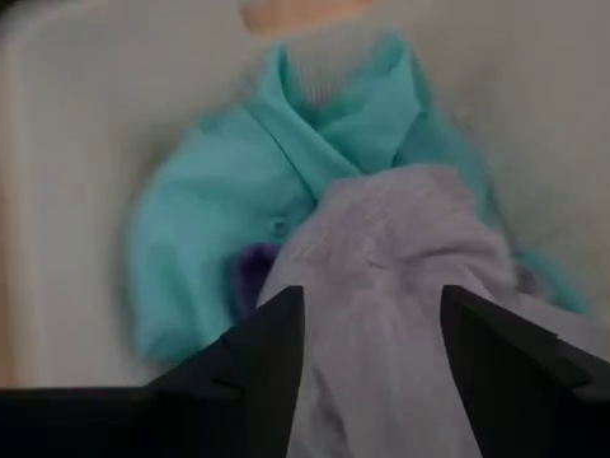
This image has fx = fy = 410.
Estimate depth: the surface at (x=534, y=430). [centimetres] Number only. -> 6.3
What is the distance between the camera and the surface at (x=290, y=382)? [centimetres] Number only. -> 8.5
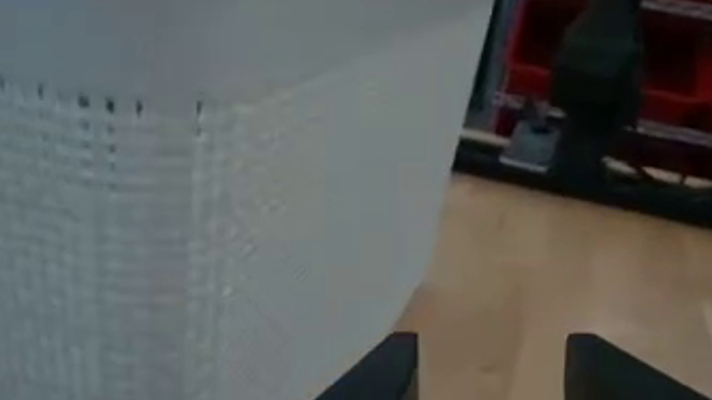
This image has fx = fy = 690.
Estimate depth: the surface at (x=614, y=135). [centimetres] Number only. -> 68.9
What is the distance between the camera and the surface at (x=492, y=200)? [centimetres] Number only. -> 64.6
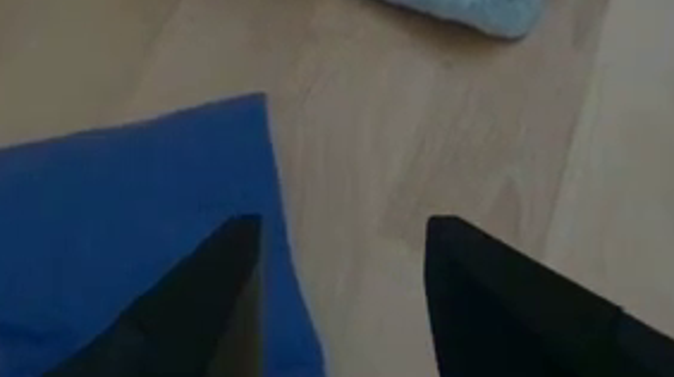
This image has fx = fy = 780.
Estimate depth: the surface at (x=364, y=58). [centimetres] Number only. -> 23.0
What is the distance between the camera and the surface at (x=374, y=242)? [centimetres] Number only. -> 20.8
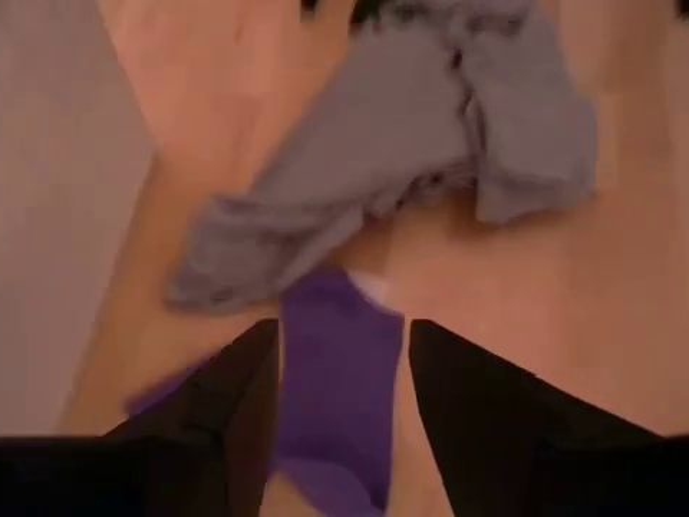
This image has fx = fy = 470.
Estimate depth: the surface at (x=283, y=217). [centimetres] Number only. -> 30.5
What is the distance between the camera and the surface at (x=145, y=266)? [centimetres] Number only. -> 34.7
